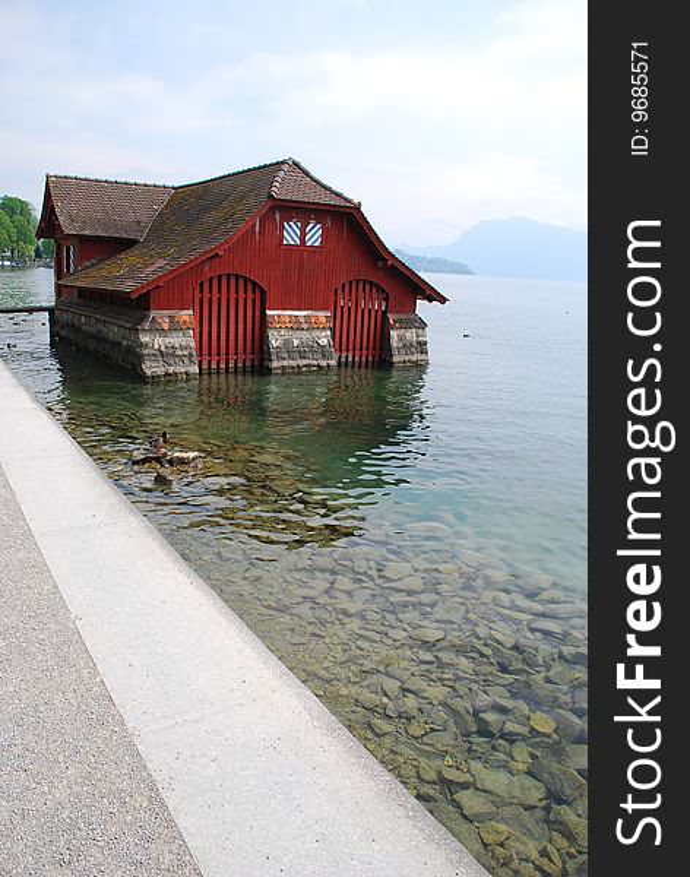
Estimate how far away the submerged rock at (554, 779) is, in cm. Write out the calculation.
Endpoints: (533, 762), (584, 796)
Actual span ≈ 40.6 cm
Apparent span = √((584 − 533)² + (796 − 762)²) = 61 px
Focal length ≈ 730 px
Distance from the camera = focal length × actual span ÷ apparent span = 730 × 40.6 ÷ 61 = 485.9 cm
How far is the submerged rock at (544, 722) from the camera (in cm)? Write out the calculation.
Endpoints: (529, 723), (556, 723)
Actual span ≈ 19.8 cm
Apparent span = 556 − 529 = 27 px
Distance from the camera = focal length × actual span ÷ apparent span = 730 × 19.8 ÷ 27 = 535.3 cm
